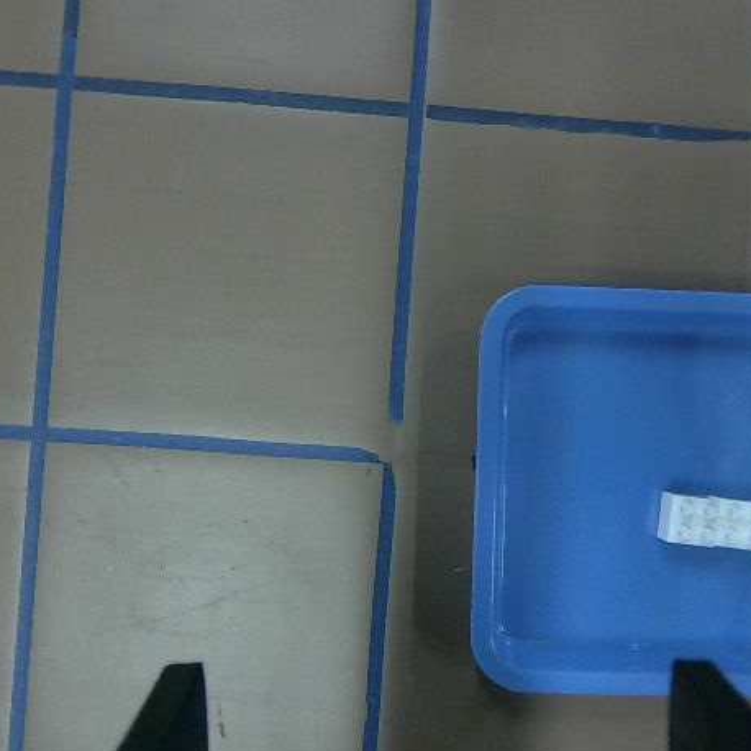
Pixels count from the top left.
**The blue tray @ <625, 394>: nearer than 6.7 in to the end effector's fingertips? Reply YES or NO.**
NO.

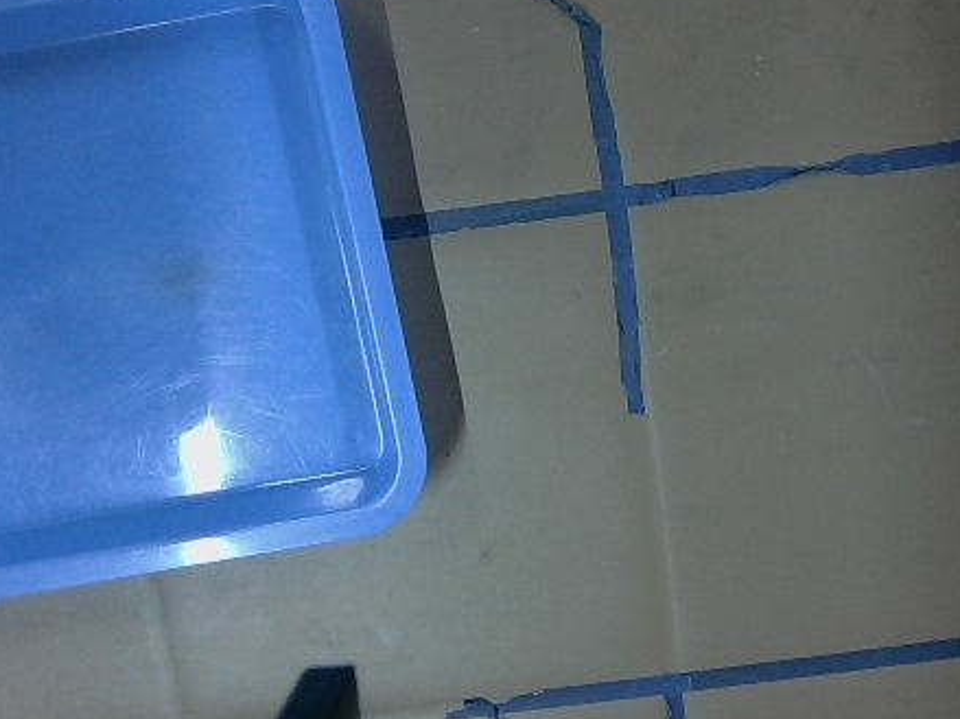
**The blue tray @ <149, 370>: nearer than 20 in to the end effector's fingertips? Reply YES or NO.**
YES.

